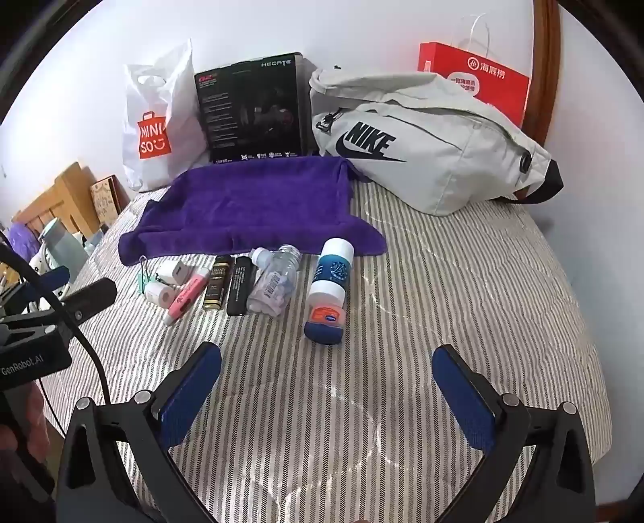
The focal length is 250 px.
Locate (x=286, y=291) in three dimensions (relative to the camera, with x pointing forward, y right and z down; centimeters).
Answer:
(24.9, -4.1, 1.7)

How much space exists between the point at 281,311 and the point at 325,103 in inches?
14.51

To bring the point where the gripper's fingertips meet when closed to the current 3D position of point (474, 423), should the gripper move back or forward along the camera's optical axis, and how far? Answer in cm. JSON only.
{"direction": "back", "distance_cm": 6.6}

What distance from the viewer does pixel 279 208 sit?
14.12 inches

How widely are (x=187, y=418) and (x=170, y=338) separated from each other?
0.656 feet

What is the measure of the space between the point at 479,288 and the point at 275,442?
27.4cm

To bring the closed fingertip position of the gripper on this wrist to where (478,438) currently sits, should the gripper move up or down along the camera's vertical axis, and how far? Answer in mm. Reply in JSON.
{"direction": "down", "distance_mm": 19}

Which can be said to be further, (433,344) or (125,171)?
(125,171)

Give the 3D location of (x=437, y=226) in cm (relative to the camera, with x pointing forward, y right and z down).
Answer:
(33.5, 16.2, -7.0)

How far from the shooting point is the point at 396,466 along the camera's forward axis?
0.149 meters

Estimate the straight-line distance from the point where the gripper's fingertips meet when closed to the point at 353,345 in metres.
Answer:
0.102

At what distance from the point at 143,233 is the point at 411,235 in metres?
0.392

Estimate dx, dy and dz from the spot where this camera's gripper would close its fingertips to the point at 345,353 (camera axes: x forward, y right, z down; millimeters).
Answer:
(89, 16, 37)

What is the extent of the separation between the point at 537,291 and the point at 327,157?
39.8cm

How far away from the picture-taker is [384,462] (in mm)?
153

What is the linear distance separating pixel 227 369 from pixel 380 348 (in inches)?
5.73

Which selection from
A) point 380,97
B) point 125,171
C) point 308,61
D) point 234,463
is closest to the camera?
point 234,463

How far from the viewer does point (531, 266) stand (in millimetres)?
281

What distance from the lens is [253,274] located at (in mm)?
284

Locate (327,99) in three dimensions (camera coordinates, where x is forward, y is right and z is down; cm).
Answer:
(35.8, 0.0, -30.6)

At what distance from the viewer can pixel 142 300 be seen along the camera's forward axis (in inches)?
10.37

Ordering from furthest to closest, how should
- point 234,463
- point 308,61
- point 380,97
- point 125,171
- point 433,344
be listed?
point 125,171
point 308,61
point 380,97
point 433,344
point 234,463

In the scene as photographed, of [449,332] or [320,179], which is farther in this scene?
[320,179]

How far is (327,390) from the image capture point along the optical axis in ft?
0.644

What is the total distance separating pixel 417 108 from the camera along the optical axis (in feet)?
0.912

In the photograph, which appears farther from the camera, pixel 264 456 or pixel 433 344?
pixel 433 344

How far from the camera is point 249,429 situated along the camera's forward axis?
0.173 metres
